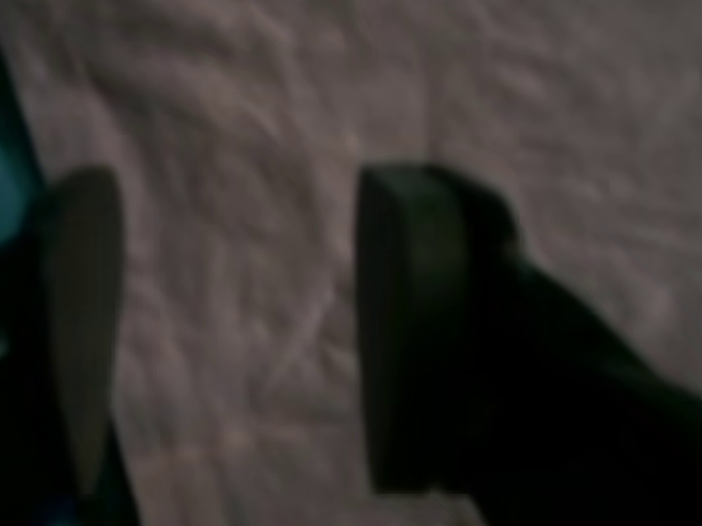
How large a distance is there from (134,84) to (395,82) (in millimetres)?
62

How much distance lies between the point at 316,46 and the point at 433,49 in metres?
0.028

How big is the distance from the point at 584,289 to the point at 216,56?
102 mm

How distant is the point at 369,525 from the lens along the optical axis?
0.173 meters

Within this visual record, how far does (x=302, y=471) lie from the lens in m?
0.172

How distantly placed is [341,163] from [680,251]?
0.081m

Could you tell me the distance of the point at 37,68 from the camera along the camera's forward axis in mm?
175

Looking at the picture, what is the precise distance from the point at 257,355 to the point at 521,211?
0.070 m

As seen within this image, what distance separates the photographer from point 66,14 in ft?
0.578

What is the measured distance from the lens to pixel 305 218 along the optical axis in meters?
0.179

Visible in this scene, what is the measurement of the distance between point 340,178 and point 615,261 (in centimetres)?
6.7

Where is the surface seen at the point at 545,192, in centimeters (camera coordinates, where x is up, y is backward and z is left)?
(1.6, -18.6, -4.5)

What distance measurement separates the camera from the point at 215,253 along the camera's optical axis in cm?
17.5

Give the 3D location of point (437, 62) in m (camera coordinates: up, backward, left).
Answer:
(0.048, -0.187, -0.020)

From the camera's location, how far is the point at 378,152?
18.2 cm

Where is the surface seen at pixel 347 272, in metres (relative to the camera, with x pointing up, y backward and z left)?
(-0.002, -0.178, 0.001)

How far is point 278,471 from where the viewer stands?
17.1 centimetres

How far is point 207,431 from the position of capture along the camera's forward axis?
0.170 m
